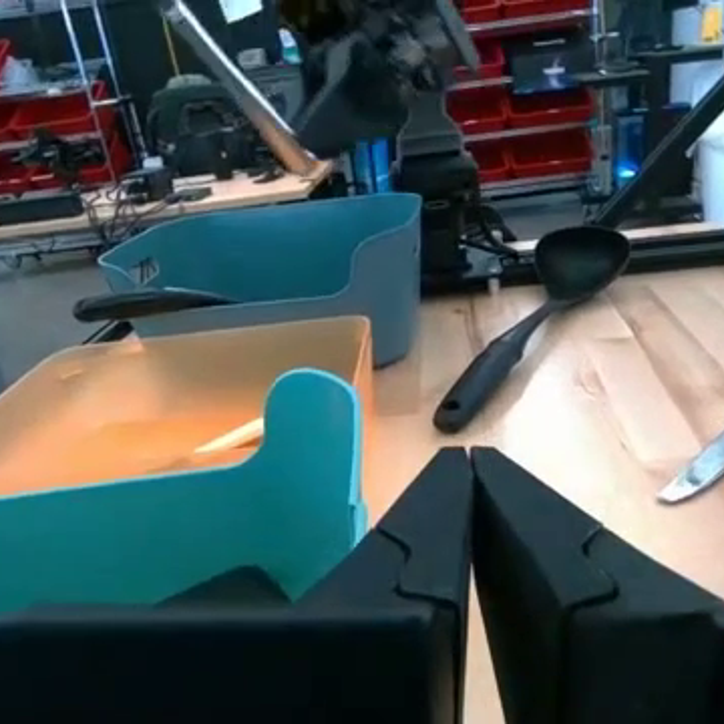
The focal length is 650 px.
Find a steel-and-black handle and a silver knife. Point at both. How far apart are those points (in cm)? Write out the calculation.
Steel-and-black handle: at (125, 304), depth ~ 51.2 cm
Silver knife: at (714, 461), depth ~ 38.4 cm
Difference across the image ~ 41.8 cm
Depth difference = 51.2 - 38.4 = 12.8 cm
Total distance = sqrt(difference across the image**2 + depth difference**2) = sqrt(41.8**2 + 12.8**2) = 43.7 cm
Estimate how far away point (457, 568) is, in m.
0.07
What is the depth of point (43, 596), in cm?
32.1
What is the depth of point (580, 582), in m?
0.06
